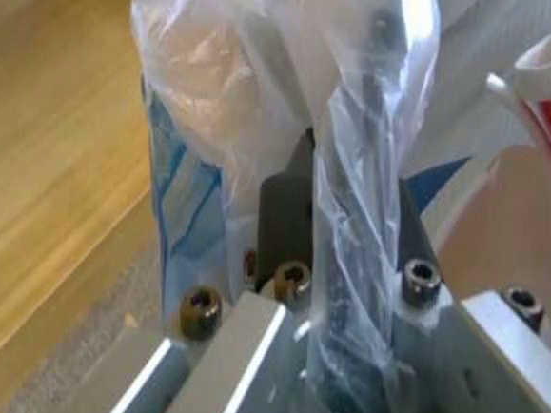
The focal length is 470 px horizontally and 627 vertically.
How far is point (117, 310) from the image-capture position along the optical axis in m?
0.462

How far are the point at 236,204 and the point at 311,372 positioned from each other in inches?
1.83

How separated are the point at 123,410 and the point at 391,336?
0.177 ft

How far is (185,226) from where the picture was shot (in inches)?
5.81

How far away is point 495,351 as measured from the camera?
78mm

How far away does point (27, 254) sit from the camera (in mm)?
366

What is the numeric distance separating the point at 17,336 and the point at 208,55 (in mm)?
303

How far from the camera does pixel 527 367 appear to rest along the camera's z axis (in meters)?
0.075

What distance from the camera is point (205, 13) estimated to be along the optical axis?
132 millimetres

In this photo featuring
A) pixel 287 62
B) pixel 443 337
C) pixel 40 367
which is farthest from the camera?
pixel 40 367

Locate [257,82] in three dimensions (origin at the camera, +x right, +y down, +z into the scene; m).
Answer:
(-0.005, -0.026, 0.128)

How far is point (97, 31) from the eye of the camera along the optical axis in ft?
1.517

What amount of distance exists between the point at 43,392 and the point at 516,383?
43.9 cm

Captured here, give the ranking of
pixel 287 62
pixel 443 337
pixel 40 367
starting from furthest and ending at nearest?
pixel 40 367 → pixel 287 62 → pixel 443 337

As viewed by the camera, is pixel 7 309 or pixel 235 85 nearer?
pixel 235 85

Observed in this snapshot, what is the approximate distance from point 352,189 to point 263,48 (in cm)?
4.5

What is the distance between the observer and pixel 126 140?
0.429 meters

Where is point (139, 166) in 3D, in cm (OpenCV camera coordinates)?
(-12.5, -2.8, 42.4)

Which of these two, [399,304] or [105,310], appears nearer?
[399,304]

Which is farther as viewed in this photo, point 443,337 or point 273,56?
point 273,56

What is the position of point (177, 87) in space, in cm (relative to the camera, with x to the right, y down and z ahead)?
(-2.9, -2.6, 13.5)

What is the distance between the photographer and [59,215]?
15.15 inches
